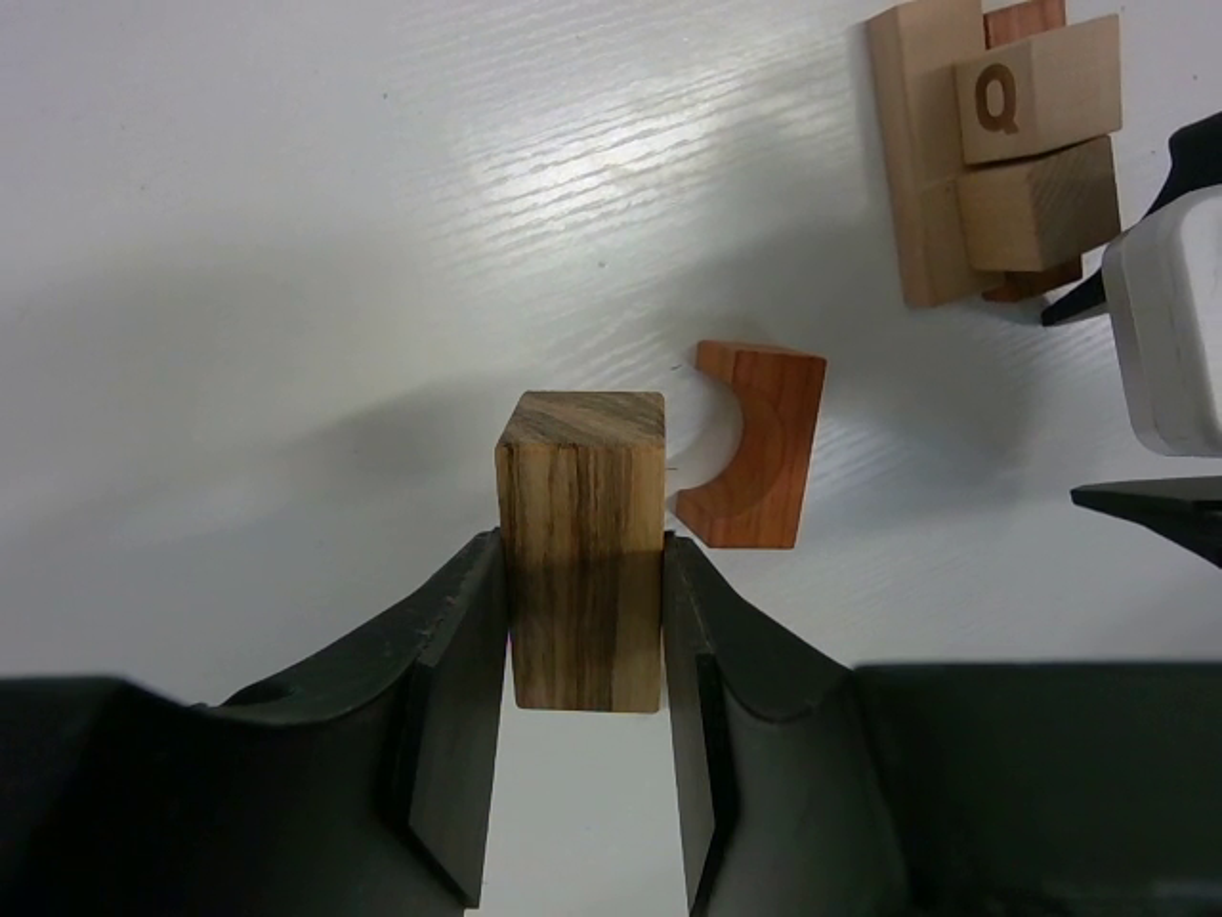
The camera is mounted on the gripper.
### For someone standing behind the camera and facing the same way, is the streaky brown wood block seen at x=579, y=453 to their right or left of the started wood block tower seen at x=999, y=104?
Left

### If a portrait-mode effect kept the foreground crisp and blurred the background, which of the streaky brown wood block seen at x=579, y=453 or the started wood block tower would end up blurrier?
The started wood block tower

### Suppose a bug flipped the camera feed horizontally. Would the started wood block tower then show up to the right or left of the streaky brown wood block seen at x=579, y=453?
Left

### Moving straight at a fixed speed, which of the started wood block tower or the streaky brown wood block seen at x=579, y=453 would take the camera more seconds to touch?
The started wood block tower

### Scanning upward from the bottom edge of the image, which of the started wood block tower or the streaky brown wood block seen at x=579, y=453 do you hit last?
The started wood block tower

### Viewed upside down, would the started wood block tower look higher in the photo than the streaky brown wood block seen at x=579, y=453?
No

